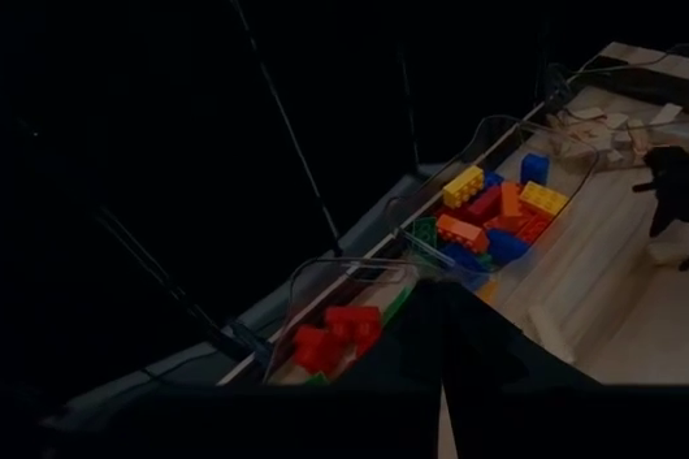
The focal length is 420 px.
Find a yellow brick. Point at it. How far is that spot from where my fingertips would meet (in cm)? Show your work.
Where the fingertips would meet: pixel (441, 303), depth: about 11.0 cm
Yellow brick: pixel (538, 196), depth: about 57.1 cm
Forward = object depth - fingertip depth = 57.1 - 11.0 = 46.1 cm
Right of the fingertips: about 17.5 cm
Down from the fingertips: about -6.3 cm
Distance = sqrt(forward^2 + right^2 + down^2) = sqrt(46.1^2 + 17.5^2 + (-6.3)^2) = 49.7 cm
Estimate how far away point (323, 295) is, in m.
0.534
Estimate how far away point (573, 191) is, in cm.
63.8
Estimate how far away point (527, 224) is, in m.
0.563
